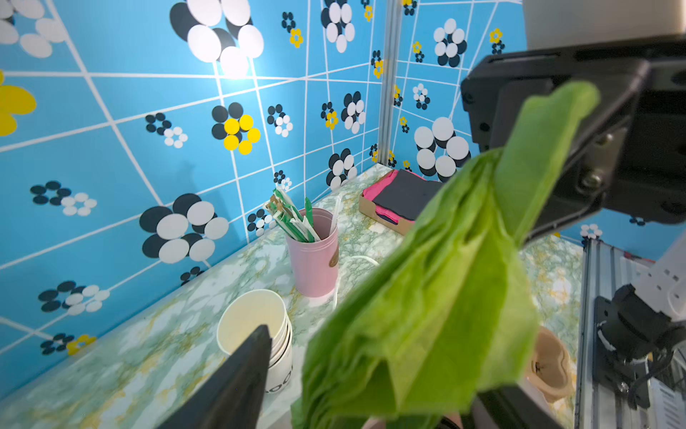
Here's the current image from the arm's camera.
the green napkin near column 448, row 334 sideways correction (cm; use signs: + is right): 2.2
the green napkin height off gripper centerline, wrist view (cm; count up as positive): 3.5
